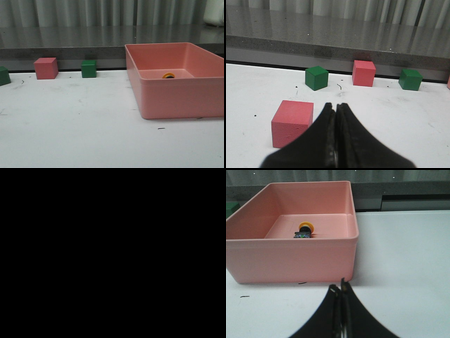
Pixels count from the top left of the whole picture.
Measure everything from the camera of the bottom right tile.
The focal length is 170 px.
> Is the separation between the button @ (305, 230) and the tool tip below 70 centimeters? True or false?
true
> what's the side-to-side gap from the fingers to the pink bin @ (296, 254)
left by 6.9 centimeters
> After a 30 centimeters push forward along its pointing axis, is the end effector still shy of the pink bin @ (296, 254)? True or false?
false
